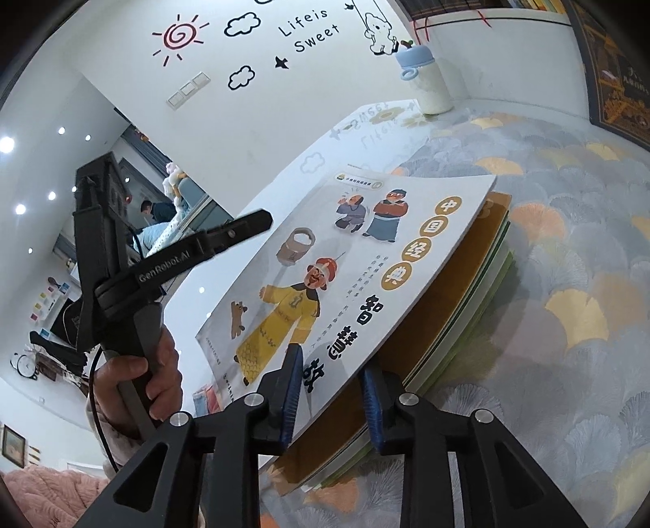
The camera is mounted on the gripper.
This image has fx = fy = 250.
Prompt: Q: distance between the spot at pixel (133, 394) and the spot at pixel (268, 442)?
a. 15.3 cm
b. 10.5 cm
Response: a.

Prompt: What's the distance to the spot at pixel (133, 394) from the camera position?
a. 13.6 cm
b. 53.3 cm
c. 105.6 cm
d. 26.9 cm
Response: a.

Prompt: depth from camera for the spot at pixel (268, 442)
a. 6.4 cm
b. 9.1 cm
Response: a.

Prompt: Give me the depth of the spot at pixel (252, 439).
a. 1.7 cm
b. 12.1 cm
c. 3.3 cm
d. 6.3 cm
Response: d.

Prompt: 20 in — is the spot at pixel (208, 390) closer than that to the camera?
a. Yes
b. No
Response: a.

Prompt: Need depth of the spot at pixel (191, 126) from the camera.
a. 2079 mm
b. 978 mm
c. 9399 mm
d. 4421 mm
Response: b.

